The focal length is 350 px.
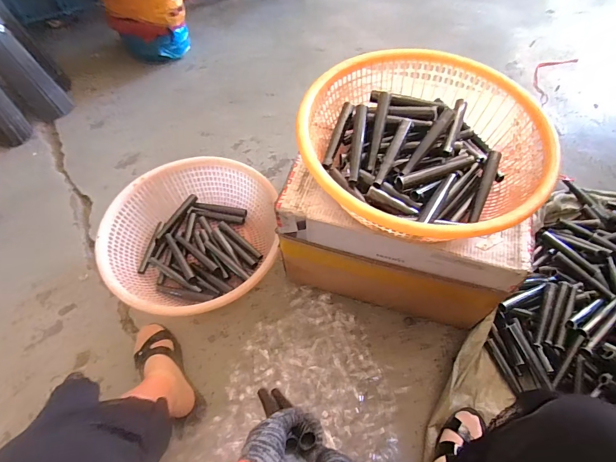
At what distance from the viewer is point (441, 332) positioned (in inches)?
30.71

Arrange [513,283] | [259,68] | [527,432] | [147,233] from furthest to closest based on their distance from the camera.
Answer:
[259,68] → [147,233] → [513,283] → [527,432]

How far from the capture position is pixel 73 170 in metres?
1.07

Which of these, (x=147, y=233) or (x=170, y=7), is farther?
(x=170, y=7)

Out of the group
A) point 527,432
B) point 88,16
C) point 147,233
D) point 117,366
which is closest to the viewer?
point 527,432

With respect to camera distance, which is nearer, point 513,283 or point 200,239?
point 513,283

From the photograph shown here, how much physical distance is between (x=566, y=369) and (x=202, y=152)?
1096 millimetres

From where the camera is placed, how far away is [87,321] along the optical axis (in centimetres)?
83.1

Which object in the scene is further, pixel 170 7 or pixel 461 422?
pixel 170 7

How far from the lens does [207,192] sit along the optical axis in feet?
3.22

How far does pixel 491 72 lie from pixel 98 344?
97.4 centimetres

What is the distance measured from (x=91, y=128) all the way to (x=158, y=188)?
418 millimetres

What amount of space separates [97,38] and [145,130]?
0.58 metres

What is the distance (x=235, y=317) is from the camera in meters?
0.83

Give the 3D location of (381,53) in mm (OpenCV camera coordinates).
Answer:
(138, -325, 654)

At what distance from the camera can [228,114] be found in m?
1.18

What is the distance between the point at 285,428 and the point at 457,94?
2.129 ft

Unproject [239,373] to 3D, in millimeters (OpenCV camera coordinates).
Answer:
(-141, 301, 739)

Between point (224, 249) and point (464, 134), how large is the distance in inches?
23.76

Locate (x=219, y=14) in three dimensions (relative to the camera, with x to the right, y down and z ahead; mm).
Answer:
(-352, -878, 1499)

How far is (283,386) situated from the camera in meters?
0.68

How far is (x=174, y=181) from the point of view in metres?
0.94

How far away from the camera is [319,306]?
799 millimetres
